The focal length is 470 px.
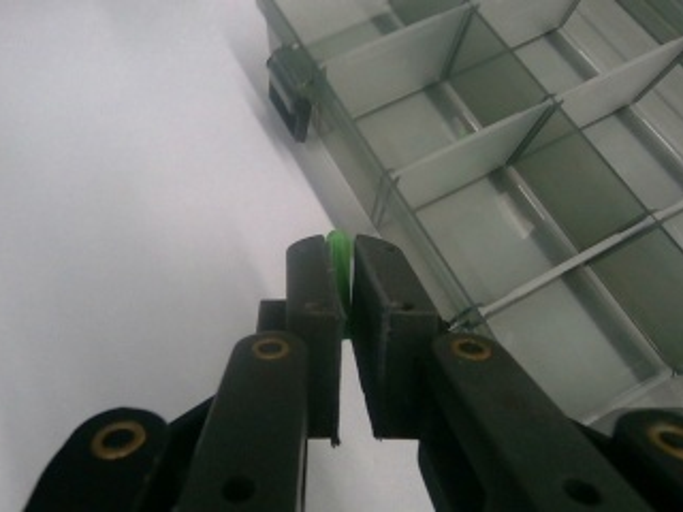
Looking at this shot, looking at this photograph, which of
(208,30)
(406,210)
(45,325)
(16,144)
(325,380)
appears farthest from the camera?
(208,30)

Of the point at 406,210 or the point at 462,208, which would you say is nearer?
the point at 406,210

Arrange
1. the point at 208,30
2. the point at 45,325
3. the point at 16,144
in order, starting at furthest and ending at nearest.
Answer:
1. the point at 208,30
2. the point at 16,144
3. the point at 45,325

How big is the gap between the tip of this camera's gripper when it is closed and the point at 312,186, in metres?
0.086

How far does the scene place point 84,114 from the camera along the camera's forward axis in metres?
0.196

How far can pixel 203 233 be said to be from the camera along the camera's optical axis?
7.12 inches

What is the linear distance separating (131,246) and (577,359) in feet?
0.561

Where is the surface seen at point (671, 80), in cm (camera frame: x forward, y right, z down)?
(21.3, 14.1, -7.6)

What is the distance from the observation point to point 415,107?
204 mm

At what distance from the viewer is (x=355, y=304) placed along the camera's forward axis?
97 mm

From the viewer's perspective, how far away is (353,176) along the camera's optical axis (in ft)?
0.565

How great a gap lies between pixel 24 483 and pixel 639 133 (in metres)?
0.271

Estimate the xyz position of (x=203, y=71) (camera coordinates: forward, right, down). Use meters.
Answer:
(0.207, -0.063, -0.085)

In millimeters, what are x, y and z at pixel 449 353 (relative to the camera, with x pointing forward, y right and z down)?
(71, 16, 15)

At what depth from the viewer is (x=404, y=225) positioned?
5.88 inches

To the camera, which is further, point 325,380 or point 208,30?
point 208,30

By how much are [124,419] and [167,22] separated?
214 mm

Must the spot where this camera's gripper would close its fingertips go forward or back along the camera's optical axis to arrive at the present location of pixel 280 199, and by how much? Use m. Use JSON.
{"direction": "forward", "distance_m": 0.075}

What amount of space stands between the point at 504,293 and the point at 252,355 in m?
0.131

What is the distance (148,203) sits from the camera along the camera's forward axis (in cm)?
18.4

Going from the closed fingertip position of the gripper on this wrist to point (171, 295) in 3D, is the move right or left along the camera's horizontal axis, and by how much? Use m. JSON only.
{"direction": "left", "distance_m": 0.062}

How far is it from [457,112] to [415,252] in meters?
0.086

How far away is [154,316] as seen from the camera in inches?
6.65

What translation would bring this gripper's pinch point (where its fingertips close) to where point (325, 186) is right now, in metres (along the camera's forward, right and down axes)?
(0.078, -0.005, -0.035)

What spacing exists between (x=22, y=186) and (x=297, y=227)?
4.66 inches

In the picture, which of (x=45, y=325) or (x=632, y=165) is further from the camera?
(x=632, y=165)

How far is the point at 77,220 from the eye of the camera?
0.179 m
